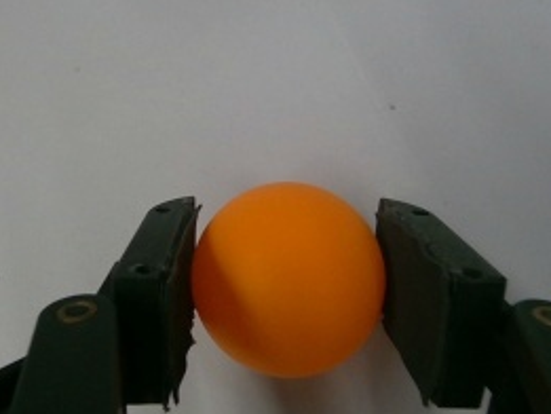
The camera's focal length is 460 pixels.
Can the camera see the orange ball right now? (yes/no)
yes
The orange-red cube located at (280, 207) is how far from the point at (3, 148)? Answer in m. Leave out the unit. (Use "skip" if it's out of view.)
skip
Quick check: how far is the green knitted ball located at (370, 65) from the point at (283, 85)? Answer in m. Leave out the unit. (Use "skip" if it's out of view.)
skip
